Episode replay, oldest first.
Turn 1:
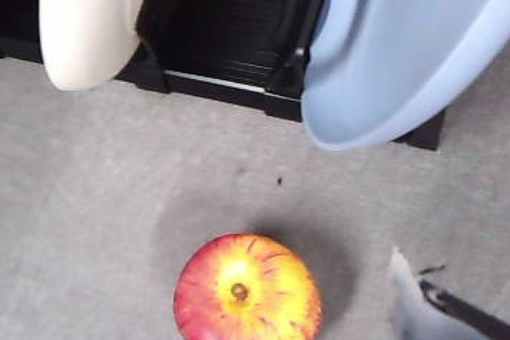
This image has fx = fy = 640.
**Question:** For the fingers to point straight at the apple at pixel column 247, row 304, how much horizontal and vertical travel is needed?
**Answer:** Right: 36mm, then down: 103mm.

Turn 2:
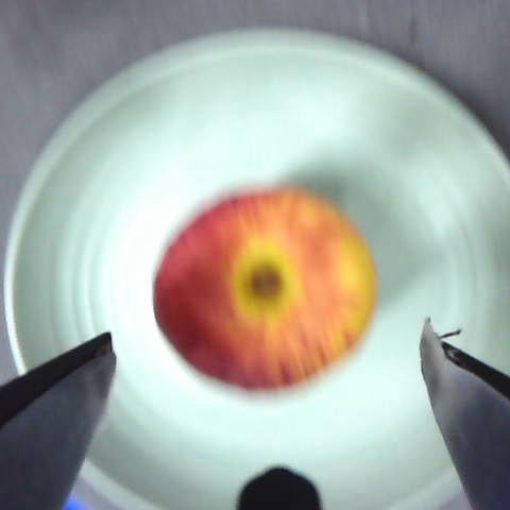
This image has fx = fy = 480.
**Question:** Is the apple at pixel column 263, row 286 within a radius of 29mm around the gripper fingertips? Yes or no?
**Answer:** Yes.

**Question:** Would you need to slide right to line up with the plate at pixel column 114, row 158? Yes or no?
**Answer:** No.

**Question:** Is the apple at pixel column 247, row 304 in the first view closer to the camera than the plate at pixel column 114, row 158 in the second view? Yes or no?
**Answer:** No.

